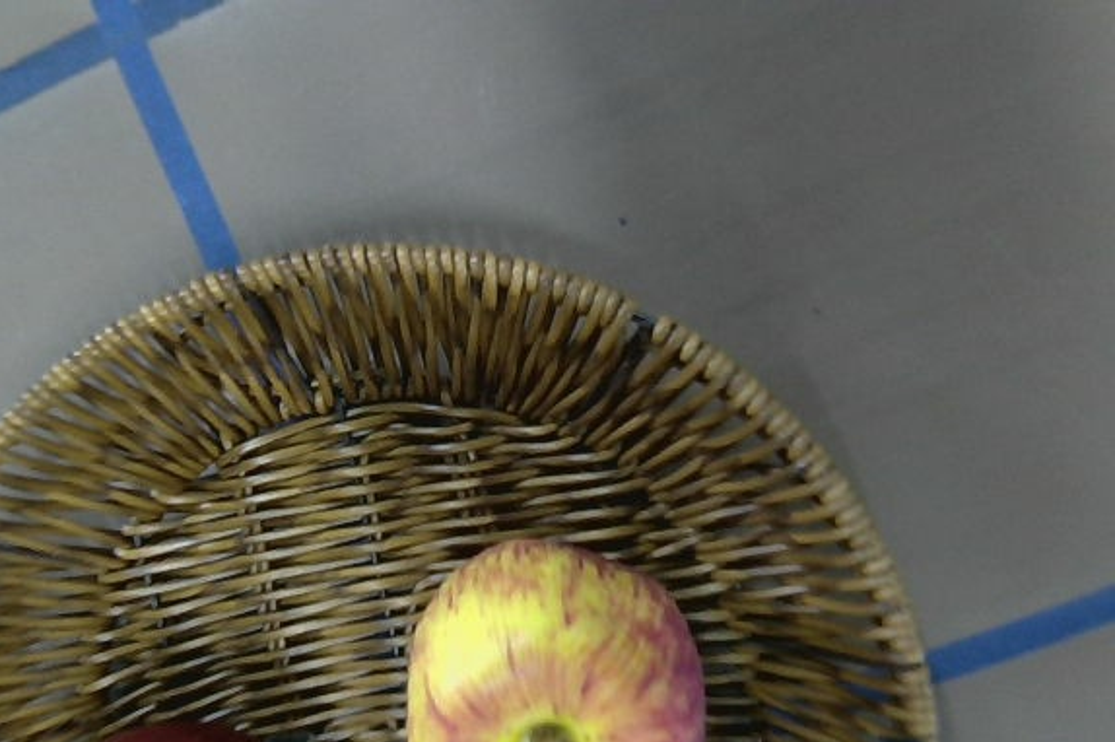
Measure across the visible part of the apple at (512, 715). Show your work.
Real size ≈ 6.8 cm
Edge pixels: (408, 715), (704, 715)
Size in the image = 704 - 408 = 296 px
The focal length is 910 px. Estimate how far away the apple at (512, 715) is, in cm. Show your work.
Distance = focal length * real size / size in the image = 910 * 6.8 / 296 = 20.9 cm
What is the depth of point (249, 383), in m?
0.236
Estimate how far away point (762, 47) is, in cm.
23.3
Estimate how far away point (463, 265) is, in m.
0.206
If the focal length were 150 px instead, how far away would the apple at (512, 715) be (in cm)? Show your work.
Distance = focal length * real size / size in the image = 150 * 6.8 / 296 = 3.4 cm
